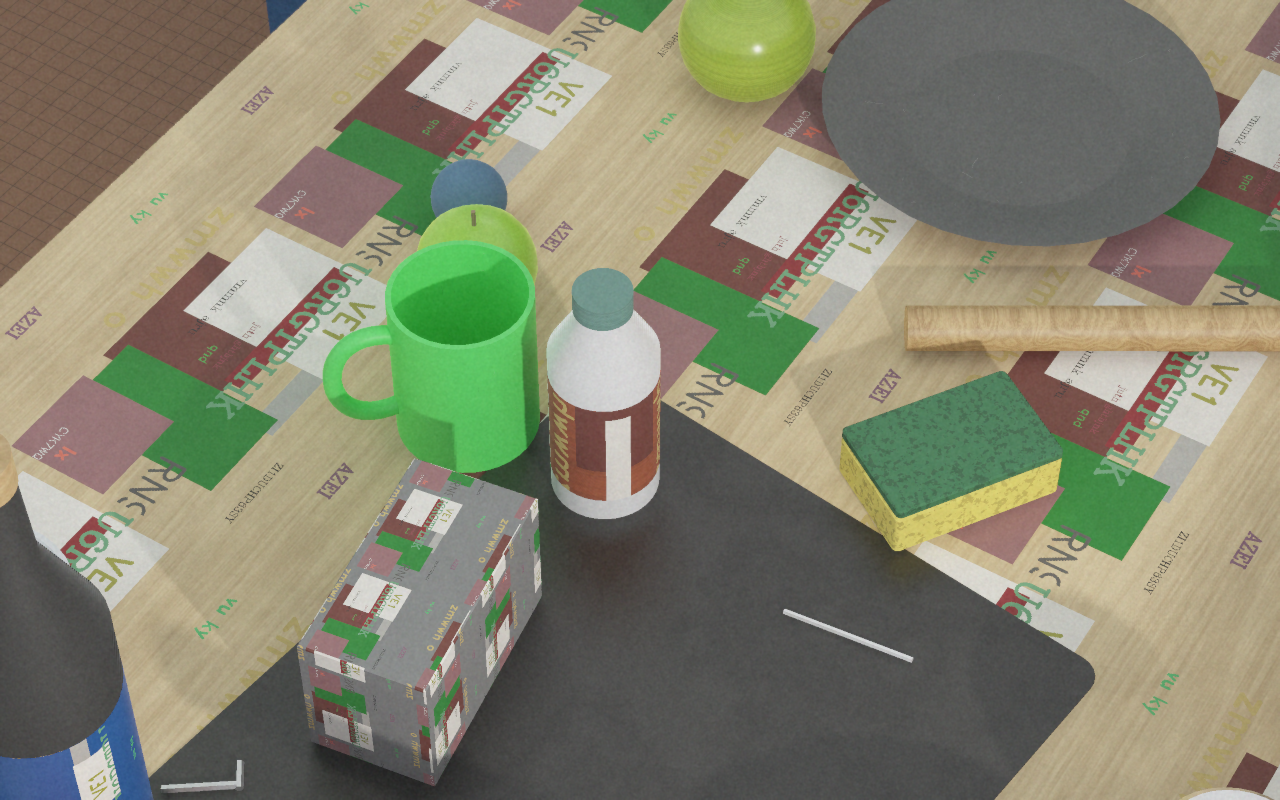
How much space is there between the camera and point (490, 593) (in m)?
1.365

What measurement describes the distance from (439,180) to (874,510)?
0.317 meters

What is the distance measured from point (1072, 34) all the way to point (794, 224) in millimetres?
226

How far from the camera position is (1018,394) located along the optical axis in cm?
149.5

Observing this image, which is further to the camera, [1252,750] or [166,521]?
[166,521]

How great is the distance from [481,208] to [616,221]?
105 mm

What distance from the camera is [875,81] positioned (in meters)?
1.686

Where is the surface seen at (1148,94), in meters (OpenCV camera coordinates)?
(0.297, -0.178, 1.682)

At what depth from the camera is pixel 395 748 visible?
136.4 cm

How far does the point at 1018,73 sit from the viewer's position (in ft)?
5.583

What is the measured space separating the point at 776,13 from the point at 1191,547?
39.6 centimetres

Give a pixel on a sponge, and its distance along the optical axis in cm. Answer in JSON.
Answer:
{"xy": [950, 460], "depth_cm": 146.6}

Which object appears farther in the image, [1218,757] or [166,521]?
[166,521]

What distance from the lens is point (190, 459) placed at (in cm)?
151.1

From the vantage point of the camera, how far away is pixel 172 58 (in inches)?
121.15

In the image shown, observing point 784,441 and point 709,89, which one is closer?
point 784,441

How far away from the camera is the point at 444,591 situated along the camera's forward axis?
4.442 ft

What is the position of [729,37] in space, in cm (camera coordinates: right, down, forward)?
(5.1, -20.6, 163.8)
